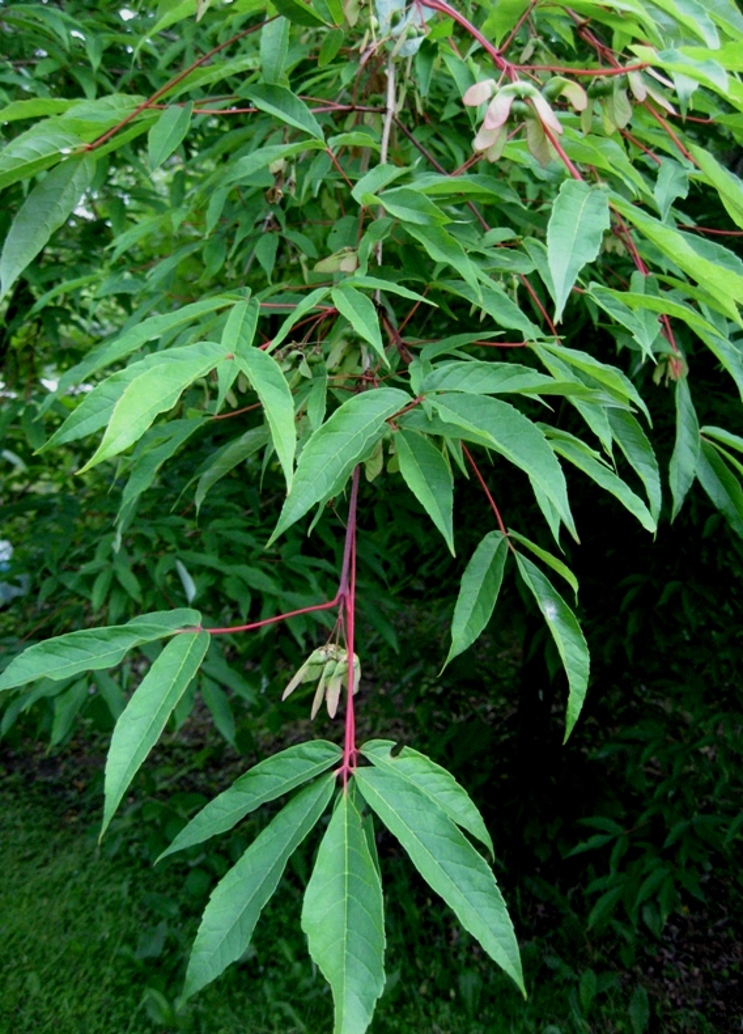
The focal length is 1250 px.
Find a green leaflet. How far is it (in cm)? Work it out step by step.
Location: (251, 886)
Endpoints: (183, 996), (330, 774)
Span in pixels = sqrt((330 - 183)^2 + (996 - 774)^2) = 266 px
True span ≈ 9.5 cm
Depth = focal length * true span / span in pixels = 1250 * 9.5 / 266 = 44.6 cm
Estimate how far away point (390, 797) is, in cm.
45.1
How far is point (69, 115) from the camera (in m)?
0.553
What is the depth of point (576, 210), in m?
0.499
